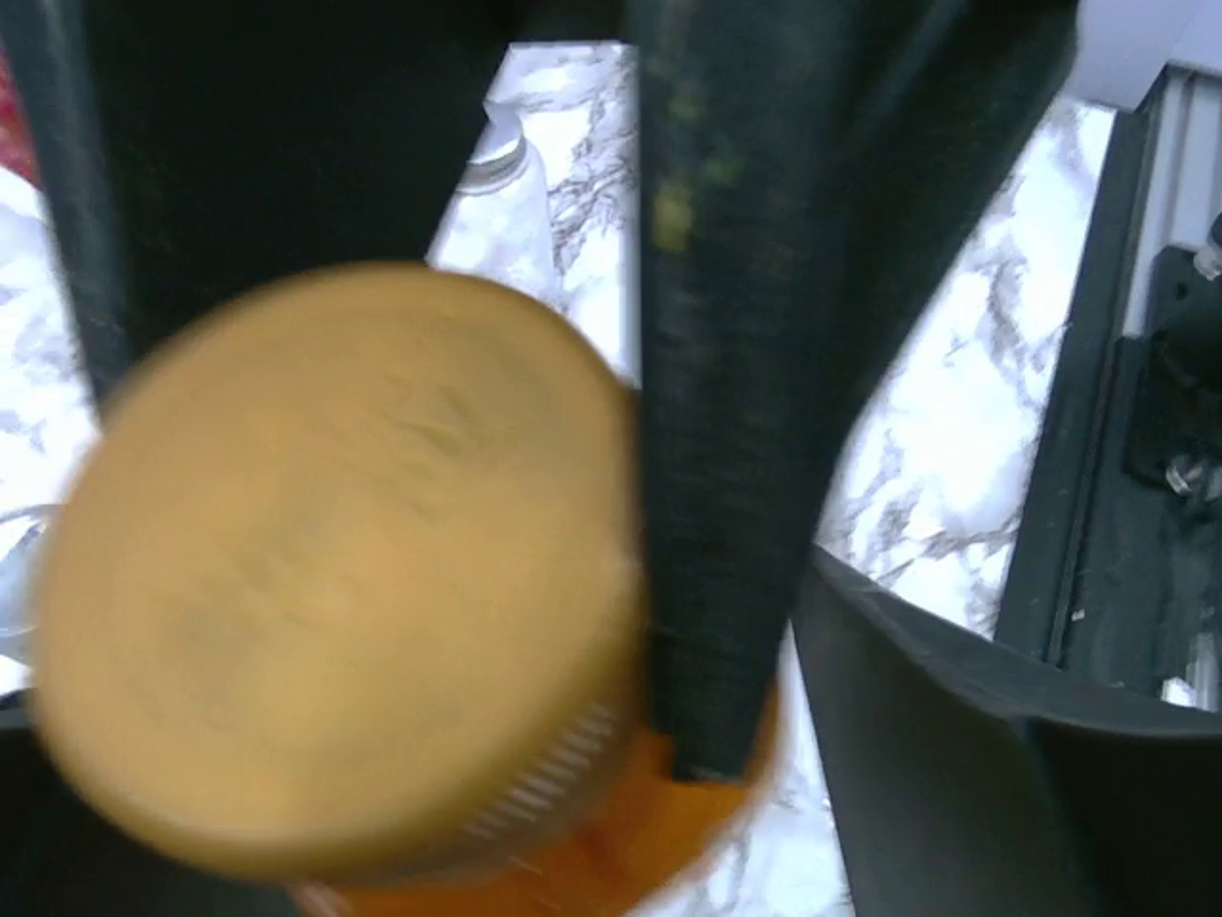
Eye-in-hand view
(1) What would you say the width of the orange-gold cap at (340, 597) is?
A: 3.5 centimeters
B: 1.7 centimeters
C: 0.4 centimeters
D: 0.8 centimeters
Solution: A: 3.5 centimeters
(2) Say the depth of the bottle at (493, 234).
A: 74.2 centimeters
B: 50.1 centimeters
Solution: B: 50.1 centimeters
